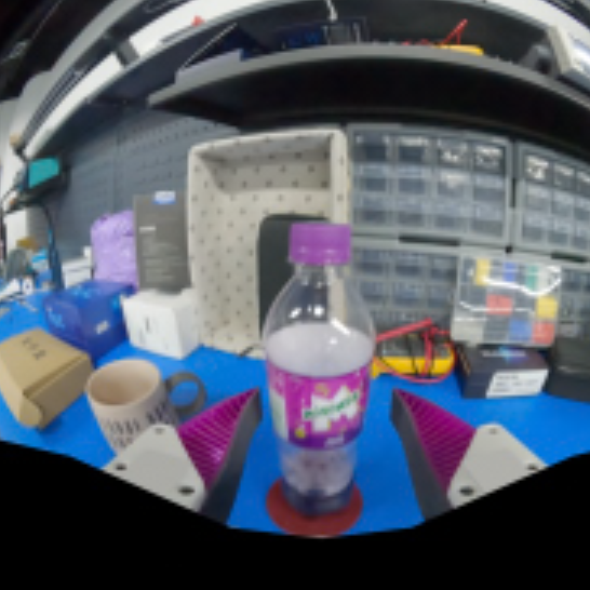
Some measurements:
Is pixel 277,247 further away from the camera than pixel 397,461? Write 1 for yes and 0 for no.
1
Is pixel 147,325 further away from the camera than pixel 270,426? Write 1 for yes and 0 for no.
1
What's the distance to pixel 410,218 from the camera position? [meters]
0.404 meters
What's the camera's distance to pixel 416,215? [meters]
0.399 meters
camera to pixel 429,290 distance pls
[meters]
0.428 meters
